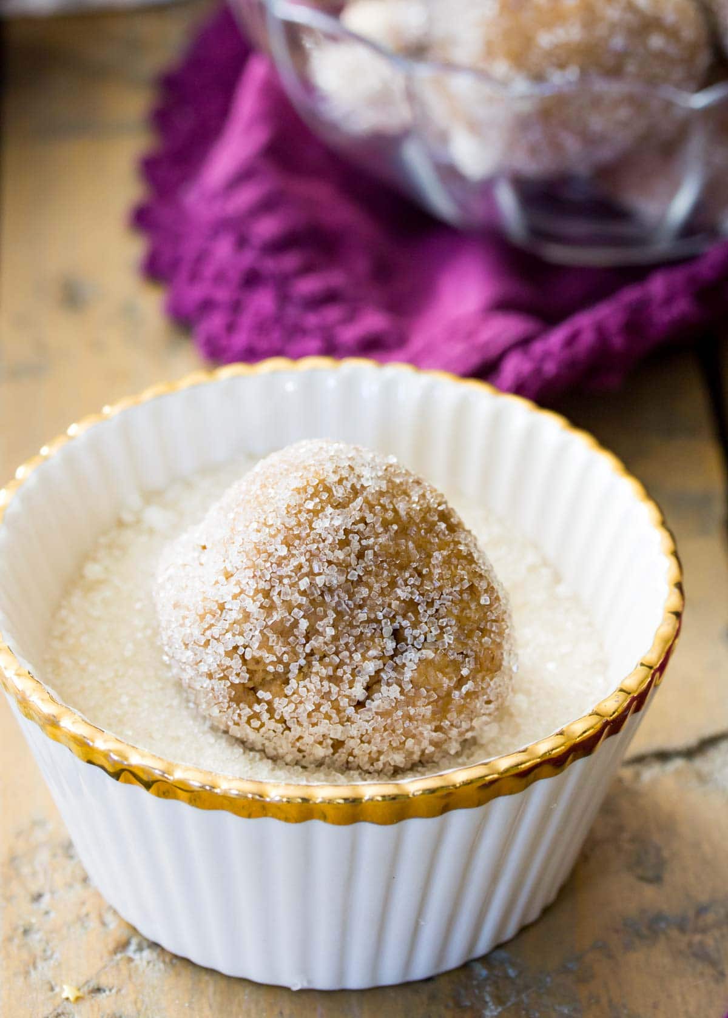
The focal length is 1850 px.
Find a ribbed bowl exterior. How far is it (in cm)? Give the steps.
Location: (328, 872)
Opposite edges: (88, 872), (567, 872)
Apparent span = 567 - 88 = 479 px
True span ≈ 5.8 cm
Distance from the camera = focal length × true span / apparent span = 1850 × 5.8 / 479 = 22.4 cm
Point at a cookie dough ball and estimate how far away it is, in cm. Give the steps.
Location: (336, 612)
Opposite edges: (180, 539), (501, 694)
Apparent span = √((501 - 180)² + (694 - 539)²) = 356 px
True span ≈ 4.4 cm
Distance from the camera = focal length × true span / apparent span = 1850 × 4.4 / 356 = 22.9 cm
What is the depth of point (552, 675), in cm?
24.6
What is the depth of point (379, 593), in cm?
22.6
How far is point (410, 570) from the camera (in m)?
0.228
